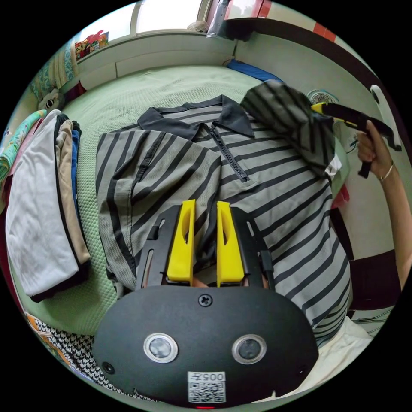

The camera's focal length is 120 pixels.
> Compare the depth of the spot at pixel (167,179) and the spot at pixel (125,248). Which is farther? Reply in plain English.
The spot at pixel (167,179) is further away.
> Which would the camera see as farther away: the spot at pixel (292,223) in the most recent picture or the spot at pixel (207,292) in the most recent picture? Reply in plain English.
The spot at pixel (292,223) in the most recent picture is deeper.
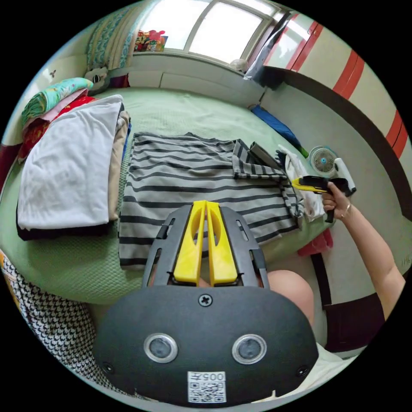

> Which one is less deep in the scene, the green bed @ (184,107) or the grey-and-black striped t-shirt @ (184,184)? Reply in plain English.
the grey-and-black striped t-shirt
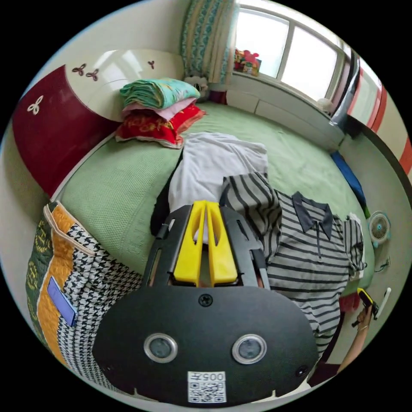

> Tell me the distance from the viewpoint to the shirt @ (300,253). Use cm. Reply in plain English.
I'd estimate 30.1 cm.
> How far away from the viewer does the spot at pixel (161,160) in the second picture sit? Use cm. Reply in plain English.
It's about 26.0 cm away.
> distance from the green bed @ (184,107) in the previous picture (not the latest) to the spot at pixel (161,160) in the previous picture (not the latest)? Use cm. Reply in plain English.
I get 51.4 cm.
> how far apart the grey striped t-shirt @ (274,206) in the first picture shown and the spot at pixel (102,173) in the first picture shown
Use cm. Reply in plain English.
Somewhere around 28.1 cm.
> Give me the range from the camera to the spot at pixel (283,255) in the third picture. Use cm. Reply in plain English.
The spot at pixel (283,255) in the third picture sits about 29.5 cm away.
